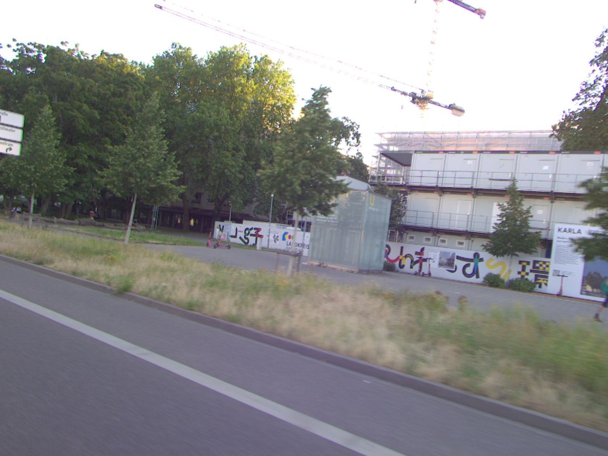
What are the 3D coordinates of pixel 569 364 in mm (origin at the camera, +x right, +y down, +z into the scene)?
(3528, 1740, 5296)

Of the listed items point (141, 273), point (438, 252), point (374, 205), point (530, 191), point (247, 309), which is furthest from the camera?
point (438, 252)

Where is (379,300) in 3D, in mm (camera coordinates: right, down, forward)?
(1698, 1572, 9340)

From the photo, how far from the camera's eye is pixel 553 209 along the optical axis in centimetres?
2570

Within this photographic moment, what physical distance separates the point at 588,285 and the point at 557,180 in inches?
263

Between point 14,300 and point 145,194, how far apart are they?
10633mm

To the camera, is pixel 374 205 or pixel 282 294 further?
pixel 374 205

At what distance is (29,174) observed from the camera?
2299 cm

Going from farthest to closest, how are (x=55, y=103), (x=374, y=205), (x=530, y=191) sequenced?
(x=55, y=103), (x=530, y=191), (x=374, y=205)

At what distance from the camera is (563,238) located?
23756mm

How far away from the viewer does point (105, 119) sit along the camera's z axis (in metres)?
47.1

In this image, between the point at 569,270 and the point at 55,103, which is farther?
the point at 55,103

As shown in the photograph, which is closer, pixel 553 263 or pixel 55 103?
pixel 553 263

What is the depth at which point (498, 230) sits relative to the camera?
23699mm

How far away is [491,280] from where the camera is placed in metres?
24.0

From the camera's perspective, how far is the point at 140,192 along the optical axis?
17.8m

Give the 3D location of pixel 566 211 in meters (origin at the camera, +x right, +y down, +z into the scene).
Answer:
(16.35, -0.98, 25.29)

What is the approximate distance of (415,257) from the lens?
29.5m

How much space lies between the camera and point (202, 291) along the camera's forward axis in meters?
8.70

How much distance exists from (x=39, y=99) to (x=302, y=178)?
107 feet

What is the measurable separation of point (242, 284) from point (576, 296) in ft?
72.8

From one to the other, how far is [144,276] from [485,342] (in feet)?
25.4

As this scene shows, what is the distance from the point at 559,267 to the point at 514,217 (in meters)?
4.13
